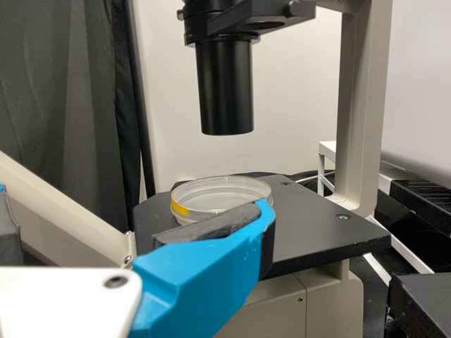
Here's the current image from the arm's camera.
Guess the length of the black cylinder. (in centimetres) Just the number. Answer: 7.0
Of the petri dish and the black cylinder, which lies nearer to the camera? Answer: black cylinder
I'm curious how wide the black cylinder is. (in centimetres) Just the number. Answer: 4.2
